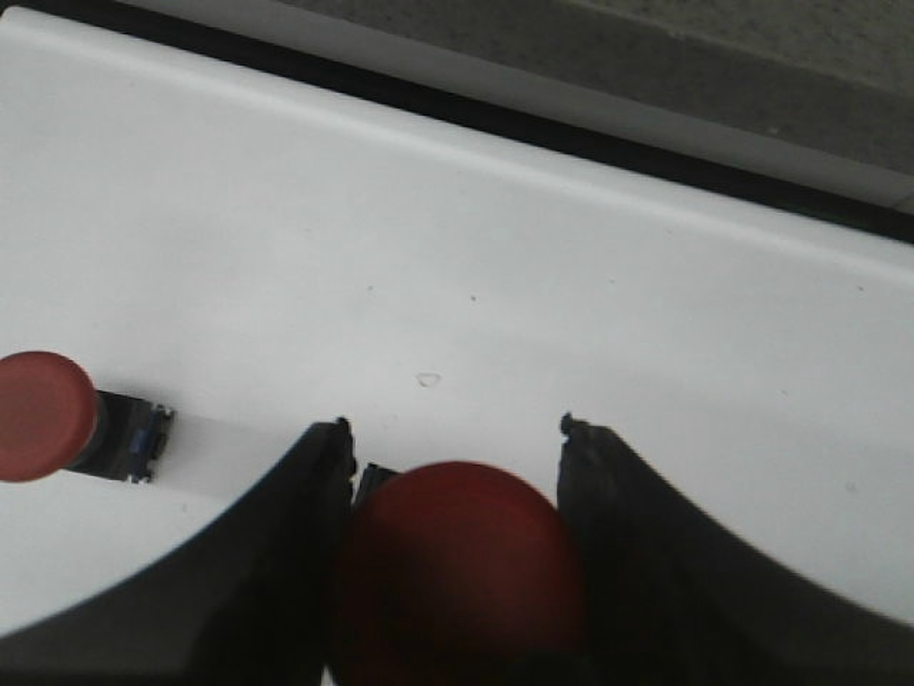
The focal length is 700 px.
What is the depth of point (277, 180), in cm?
30.6
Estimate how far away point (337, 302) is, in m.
0.293
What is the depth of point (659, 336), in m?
0.300
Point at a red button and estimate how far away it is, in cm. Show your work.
Pixel: (49, 413)
Edge pixels: (48, 353), (48, 473)
Span in pixels = 473 - 353 = 120 px
Actual span ≈ 3.5 cm
Depth = focal length × actual span / span in pixels = 700 × 3.5 / 120 = 20.4 cm
